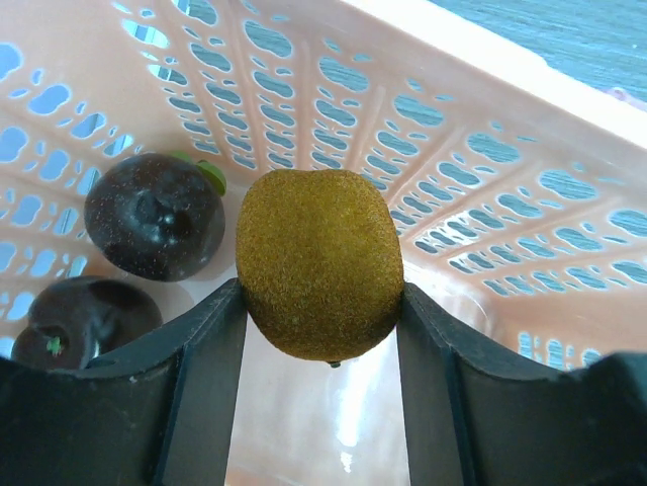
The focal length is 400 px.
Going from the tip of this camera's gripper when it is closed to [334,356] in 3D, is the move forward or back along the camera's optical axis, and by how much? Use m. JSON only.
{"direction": "back", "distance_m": 0.021}

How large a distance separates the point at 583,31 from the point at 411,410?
0.277m

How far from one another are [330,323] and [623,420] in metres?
0.087

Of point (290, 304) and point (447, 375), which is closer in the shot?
point (447, 375)

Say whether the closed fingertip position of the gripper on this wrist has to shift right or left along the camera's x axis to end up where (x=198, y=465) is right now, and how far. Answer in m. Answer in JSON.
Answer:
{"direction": "left", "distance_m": 0.027}

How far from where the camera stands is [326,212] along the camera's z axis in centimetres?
12.3

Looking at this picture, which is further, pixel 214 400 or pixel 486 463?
pixel 214 400

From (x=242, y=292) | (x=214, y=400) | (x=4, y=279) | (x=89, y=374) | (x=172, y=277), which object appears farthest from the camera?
(x=172, y=277)

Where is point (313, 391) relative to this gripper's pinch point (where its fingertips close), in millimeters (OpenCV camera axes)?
(-3, 68, 80)

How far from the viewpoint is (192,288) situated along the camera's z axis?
232 mm

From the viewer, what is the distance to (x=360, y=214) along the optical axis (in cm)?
12.5

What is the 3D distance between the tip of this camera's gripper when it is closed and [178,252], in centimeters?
7.9

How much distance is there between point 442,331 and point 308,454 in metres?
0.169

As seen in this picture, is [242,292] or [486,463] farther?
[242,292]

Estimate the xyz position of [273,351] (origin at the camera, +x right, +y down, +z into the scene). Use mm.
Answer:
(-29, 62, 230)

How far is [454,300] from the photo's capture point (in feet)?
0.785

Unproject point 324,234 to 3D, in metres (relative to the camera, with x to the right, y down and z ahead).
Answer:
(0.000, -0.003, 0.121)

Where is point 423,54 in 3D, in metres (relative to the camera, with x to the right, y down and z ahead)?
(0.022, -0.042, 0.087)

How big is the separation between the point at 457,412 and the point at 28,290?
193 millimetres

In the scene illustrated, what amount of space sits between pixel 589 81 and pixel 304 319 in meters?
0.257

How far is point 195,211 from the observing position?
0.619 feet

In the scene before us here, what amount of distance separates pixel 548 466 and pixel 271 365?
19.2 centimetres

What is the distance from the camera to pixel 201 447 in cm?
9.3

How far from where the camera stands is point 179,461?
0.261ft

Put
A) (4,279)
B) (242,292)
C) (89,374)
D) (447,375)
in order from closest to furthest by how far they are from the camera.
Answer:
(89,374), (447,375), (242,292), (4,279)

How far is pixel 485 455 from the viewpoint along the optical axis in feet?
0.218

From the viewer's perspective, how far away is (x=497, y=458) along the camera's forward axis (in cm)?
6.3
